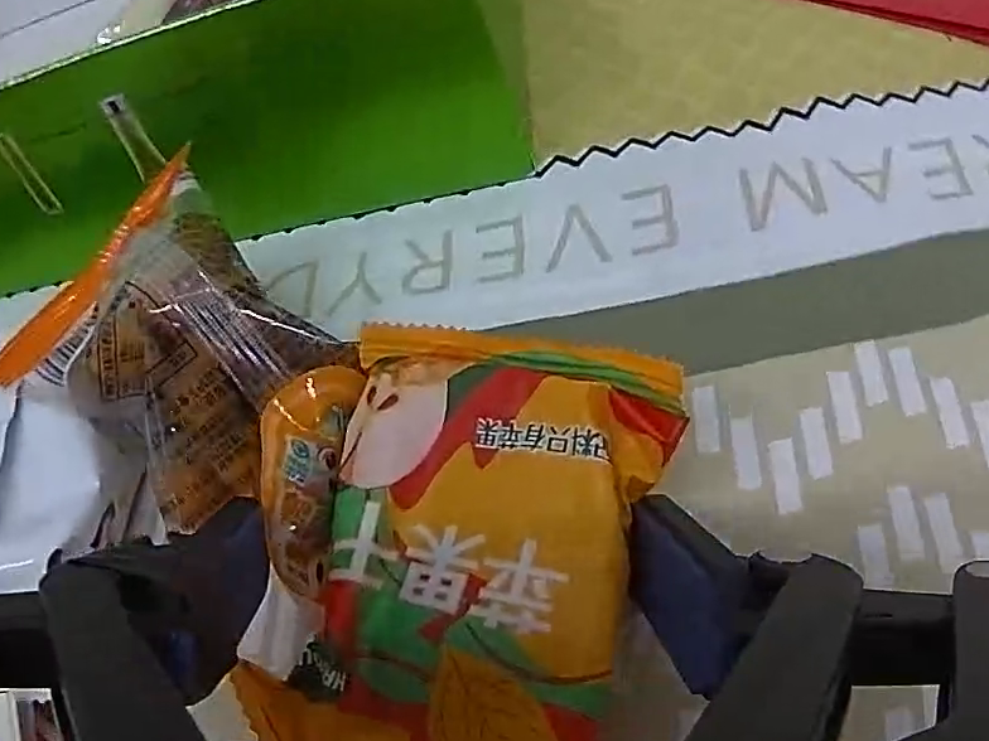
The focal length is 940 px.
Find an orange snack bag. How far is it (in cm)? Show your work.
Pixel: (500, 463)
Opposite edges: (333, 525), (625, 603)
Span in pixels = √((625 - 333)² + (603 - 525)²) = 302 px
Physical span ≈ 4.1 cm
Distance = focal length · physical span / span in pixels = 940 · 4.1 / 302 = 12.8 cm
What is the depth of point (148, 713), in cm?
6.5
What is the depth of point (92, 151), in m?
0.225
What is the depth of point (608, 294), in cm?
20.1
